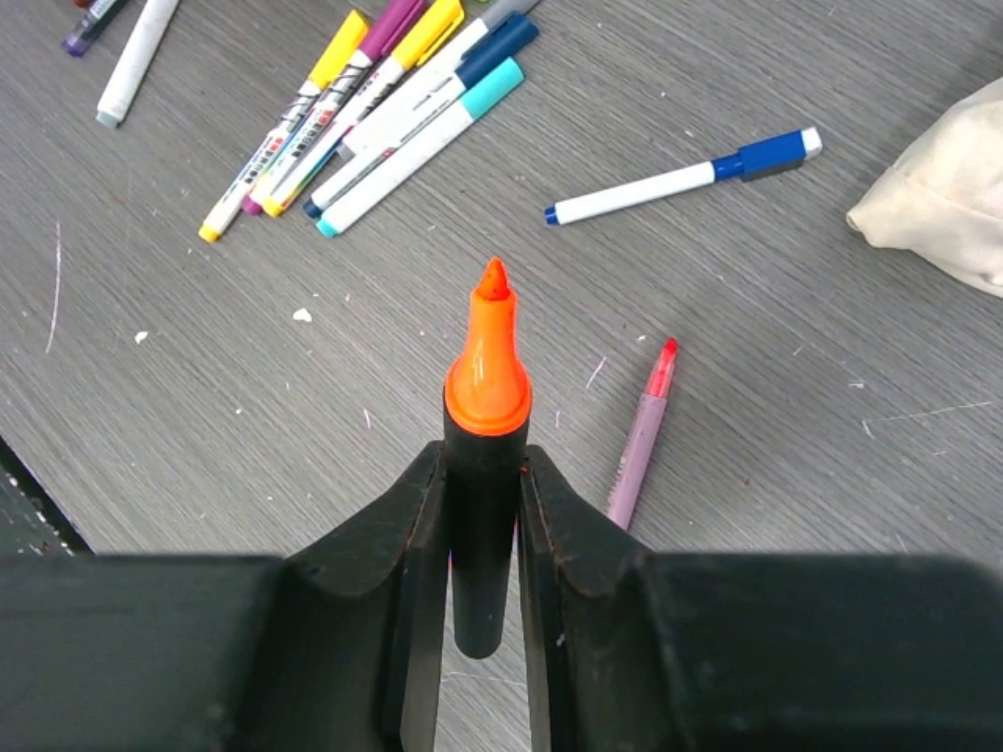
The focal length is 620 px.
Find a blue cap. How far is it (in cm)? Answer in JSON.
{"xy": [506, 77], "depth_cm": 28.0}
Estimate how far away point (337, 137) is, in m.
0.306
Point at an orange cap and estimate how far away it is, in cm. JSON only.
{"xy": [489, 392], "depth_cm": 11.0}
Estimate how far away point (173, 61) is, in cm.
34.7
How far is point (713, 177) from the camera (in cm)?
25.4
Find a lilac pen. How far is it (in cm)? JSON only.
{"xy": [652, 406], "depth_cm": 25.7}
